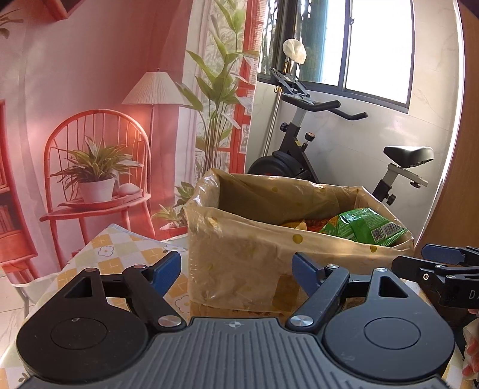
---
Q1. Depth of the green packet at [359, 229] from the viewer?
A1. The distance from the camera to the green packet at [359, 229] is 248 mm.

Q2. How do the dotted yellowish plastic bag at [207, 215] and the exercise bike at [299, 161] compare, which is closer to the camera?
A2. Comparing the dotted yellowish plastic bag at [207, 215] and the exercise bike at [299, 161], the smaller distance from the camera belongs to the dotted yellowish plastic bag.

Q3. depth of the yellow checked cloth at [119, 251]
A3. The image puts the yellow checked cloth at [119, 251] at a depth of 451 mm.

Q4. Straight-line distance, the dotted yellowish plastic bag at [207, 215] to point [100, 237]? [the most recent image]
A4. distance from the dotted yellowish plastic bag at [207, 215] to point [100, 237] is roughly 409 mm

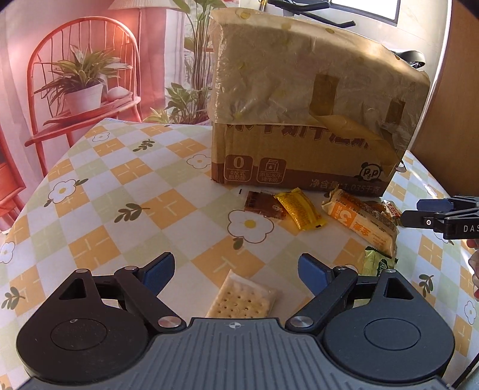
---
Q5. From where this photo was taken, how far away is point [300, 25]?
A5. Point [300, 25] appears at a camera distance of 157 mm.

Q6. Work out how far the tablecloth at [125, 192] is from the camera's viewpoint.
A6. From the viewpoint of this photo, the tablecloth at [125, 192] is 270 mm away.

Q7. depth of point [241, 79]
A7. From the lens, point [241, 79] is about 198 mm away.

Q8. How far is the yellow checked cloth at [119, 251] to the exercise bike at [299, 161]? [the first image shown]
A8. A string stretched from the yellow checked cloth at [119, 251] to the exercise bike at [299, 161] would measure 953 mm.

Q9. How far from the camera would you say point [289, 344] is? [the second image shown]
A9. The distance from the camera to point [289, 344] comes out to 50 mm.

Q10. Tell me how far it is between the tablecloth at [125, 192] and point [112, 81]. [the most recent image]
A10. The vector from the tablecloth at [125, 192] to point [112, 81] has a length of 540 mm.

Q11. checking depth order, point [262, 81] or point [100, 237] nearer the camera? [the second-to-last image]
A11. Depth-wise, of point [262, 81] and point [100, 237], the nearer is point [100, 237].

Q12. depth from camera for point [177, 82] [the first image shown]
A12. The camera is separated from point [177, 82] by 686 mm.

